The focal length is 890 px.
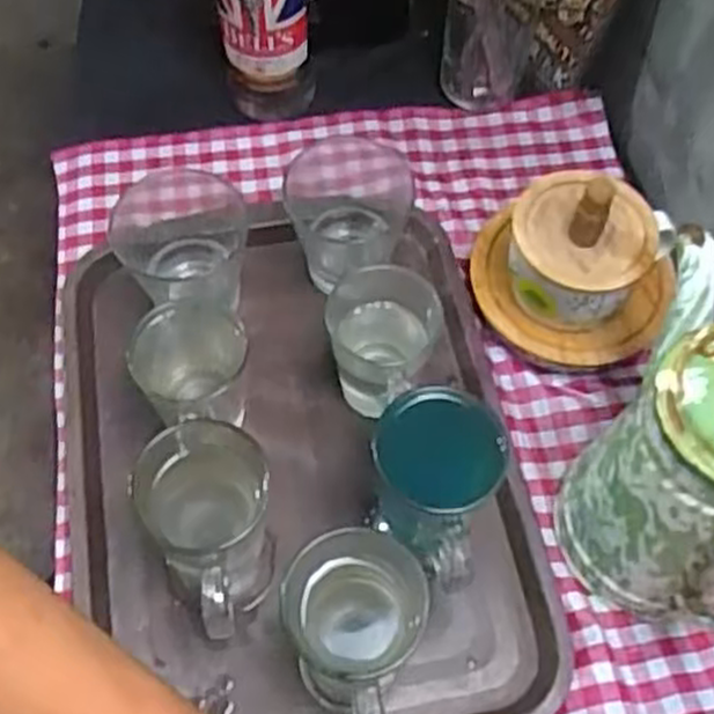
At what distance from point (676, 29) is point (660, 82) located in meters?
0.046

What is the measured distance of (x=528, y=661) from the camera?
1.887ft

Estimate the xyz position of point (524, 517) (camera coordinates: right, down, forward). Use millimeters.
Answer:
(116, 111, 615)

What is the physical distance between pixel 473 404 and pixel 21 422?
1058 millimetres

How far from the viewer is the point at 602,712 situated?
1.787 feet

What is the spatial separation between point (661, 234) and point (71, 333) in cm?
43.6

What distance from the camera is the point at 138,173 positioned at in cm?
74.1

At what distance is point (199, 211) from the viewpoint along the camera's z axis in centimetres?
71.7

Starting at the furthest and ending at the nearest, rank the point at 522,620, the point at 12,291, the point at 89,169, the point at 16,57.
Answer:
the point at 16,57 > the point at 12,291 > the point at 89,169 > the point at 522,620

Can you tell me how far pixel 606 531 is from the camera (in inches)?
21.48

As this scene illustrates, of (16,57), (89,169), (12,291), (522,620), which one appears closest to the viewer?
(522,620)

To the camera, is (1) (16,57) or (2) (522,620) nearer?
(2) (522,620)

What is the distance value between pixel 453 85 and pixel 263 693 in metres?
0.539

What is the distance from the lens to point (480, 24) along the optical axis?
0.767 meters

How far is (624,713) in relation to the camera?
0.547 metres

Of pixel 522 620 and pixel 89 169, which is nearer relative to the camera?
pixel 522 620

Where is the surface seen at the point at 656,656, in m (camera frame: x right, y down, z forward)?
(0.193, 0.193, 0.575)

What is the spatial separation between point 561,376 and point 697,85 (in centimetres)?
24.6

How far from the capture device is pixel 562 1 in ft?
2.461

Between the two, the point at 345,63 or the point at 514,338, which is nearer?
the point at 514,338

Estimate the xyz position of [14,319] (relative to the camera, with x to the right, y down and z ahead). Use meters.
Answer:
(-0.538, -0.059, 1.417)

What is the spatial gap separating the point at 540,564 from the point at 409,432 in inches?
6.43

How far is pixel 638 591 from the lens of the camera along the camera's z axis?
1.846 ft
